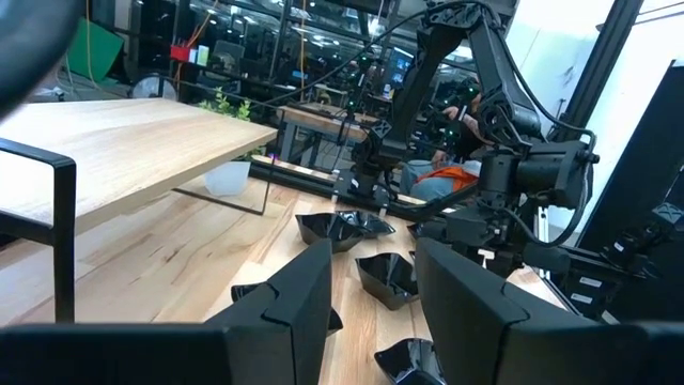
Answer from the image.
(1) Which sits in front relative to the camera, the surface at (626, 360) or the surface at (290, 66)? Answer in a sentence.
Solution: The surface at (626, 360) is the nearer one.
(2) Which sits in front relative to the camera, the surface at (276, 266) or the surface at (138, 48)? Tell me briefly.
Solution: The surface at (276, 266), it seems.
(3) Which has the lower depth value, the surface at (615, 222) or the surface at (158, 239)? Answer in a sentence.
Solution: The surface at (158, 239) is in front.
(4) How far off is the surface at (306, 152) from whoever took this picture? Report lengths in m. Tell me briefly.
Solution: Approximately 2.90 meters.
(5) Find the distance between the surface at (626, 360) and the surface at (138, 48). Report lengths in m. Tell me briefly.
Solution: roughly 5.46 meters
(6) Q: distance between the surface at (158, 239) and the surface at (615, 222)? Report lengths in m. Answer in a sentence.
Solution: I get 3.18 meters.
